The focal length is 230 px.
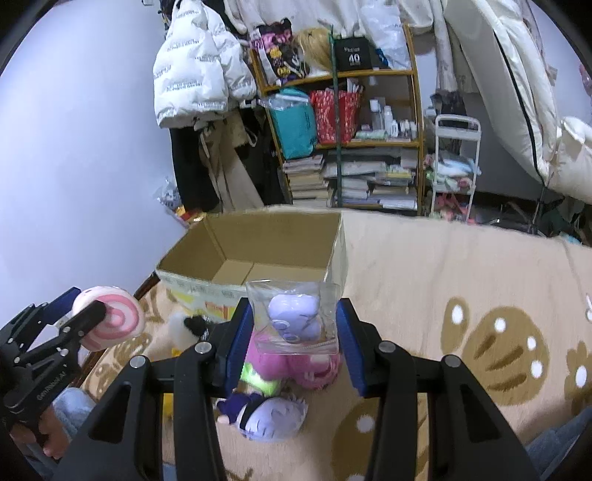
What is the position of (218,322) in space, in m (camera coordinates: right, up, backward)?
(-0.114, -0.115, -0.316)

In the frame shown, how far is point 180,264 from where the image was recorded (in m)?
0.328

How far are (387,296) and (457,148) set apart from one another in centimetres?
96.6

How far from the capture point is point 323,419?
0.652 ft

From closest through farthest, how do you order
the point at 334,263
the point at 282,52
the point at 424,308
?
the point at 334,263, the point at 424,308, the point at 282,52

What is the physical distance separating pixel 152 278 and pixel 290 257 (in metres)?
1.079

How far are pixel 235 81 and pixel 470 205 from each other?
109.6 centimetres

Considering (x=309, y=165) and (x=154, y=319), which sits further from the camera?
(x=309, y=165)

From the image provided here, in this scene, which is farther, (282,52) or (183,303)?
(282,52)

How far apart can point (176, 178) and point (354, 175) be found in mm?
863

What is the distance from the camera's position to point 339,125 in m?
0.821

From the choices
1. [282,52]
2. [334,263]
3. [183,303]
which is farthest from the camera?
[282,52]

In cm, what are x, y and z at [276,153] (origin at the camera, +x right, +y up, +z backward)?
(-9.7, 48.2, -113.0)

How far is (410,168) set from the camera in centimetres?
94.6

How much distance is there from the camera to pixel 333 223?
1.008 feet

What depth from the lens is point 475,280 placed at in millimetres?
278

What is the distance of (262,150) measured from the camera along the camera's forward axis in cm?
113.4

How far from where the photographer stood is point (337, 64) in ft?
2.314

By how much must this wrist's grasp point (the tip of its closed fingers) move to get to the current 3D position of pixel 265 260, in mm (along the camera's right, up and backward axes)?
(-55, 9, -276)

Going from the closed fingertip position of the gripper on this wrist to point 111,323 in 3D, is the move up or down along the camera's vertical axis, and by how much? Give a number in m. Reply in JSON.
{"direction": "down", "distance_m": 0.035}

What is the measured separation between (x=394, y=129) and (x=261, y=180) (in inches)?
28.58

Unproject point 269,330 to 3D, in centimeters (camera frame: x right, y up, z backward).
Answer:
(-1.4, -4.8, -12.3)

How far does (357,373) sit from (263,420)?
160 millimetres

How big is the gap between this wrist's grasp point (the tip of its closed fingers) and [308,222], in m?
0.205

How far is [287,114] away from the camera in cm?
85.0

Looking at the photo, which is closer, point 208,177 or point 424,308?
point 424,308

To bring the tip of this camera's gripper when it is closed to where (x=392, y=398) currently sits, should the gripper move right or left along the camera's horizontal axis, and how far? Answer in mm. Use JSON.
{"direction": "right", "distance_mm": 27}
